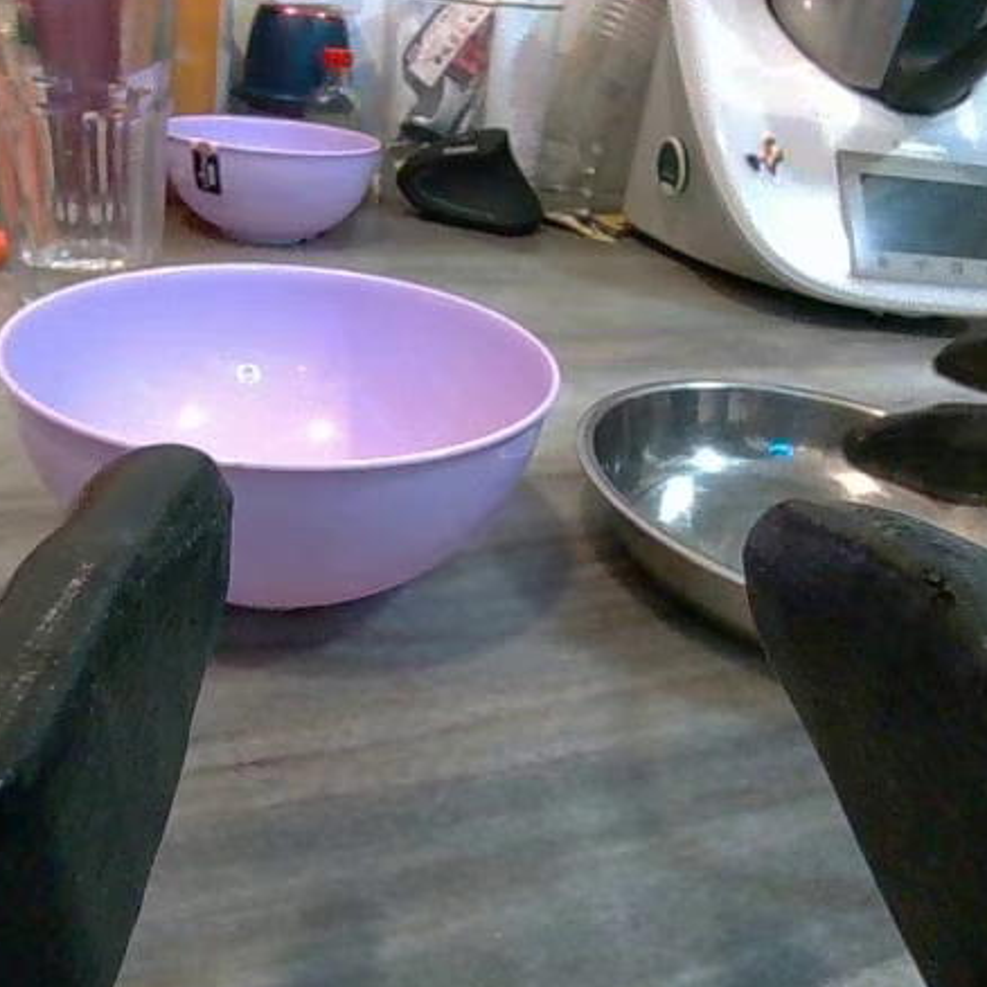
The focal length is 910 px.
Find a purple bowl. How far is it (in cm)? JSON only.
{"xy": [273, 420], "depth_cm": 28.9}
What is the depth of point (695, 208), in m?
0.587
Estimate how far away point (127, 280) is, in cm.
26.6
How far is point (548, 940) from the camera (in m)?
0.161
